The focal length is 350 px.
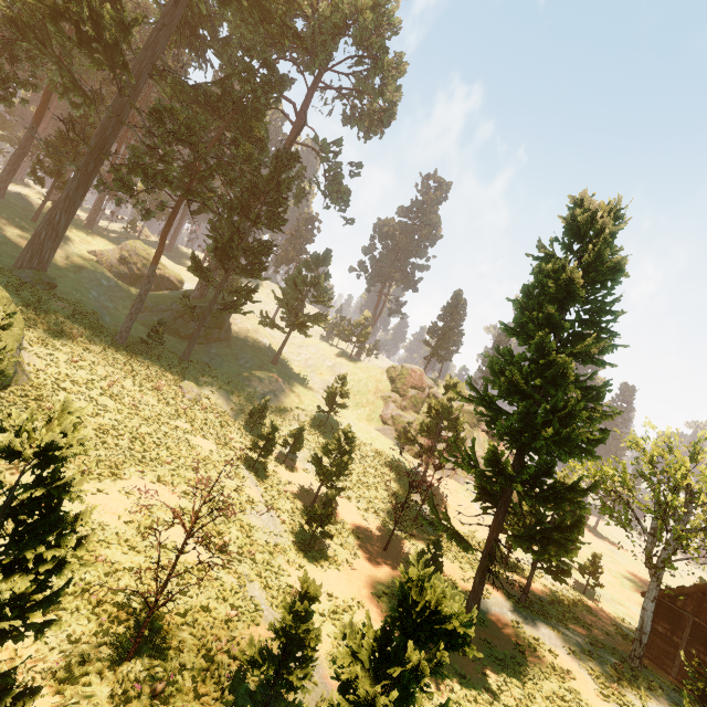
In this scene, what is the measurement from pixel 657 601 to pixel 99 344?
42474 millimetres

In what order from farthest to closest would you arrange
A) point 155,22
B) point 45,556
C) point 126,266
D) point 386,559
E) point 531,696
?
point 126,266 > point 155,22 > point 386,559 > point 531,696 > point 45,556

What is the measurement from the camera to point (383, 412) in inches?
1903

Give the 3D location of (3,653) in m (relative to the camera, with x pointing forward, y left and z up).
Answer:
(7.84, 7.76, -6.65)

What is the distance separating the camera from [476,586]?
17.4m

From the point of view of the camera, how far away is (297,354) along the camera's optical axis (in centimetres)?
5675

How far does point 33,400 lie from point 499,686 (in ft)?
83.4

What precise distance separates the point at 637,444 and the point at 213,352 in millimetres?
38653

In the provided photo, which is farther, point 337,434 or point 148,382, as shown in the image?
point 148,382

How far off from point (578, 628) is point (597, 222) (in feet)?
80.6

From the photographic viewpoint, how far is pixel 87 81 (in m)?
53.4

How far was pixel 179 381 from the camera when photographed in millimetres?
30672

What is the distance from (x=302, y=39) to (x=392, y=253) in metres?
44.4

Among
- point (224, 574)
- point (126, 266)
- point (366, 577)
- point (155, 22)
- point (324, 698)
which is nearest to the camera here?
point (324, 698)

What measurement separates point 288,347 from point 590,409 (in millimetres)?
46770

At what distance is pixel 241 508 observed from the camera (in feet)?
63.1

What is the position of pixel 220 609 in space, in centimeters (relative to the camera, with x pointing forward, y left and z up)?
(1233, 464, -892)

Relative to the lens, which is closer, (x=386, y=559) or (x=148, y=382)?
(x=386, y=559)

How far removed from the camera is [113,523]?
1395 cm

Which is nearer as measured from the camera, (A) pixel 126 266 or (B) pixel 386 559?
(B) pixel 386 559

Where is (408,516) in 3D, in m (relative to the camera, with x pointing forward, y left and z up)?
(29.88, -4.62, -13.77)

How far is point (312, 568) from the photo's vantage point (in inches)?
744

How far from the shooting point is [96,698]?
7641 mm
